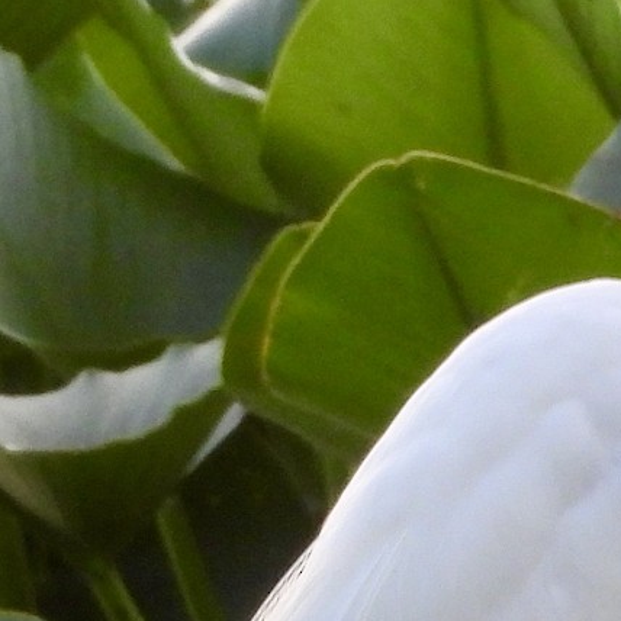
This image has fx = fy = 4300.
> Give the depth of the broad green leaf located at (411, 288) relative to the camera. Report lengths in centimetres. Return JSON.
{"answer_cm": 171.3}
